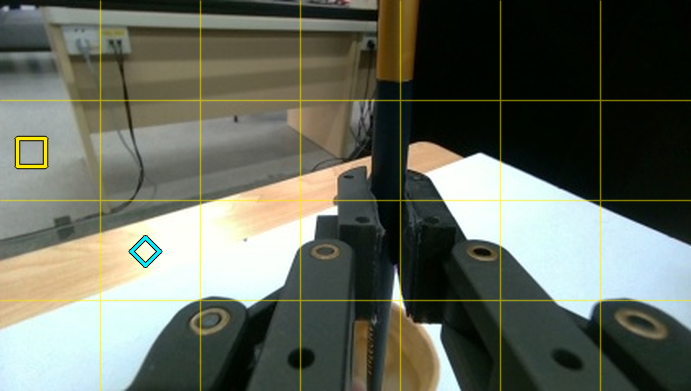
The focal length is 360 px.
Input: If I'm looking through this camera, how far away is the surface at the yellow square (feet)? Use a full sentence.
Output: The surface at the yellow square has a depth from the camera of 5.8 feet.
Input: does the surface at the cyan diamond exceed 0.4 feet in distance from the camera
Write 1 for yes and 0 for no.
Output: 1
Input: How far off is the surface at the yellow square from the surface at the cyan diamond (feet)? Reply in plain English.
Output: Straight-line distance, the surface at the cyan diamond to the surface at the yellow square: 6.7 feet.
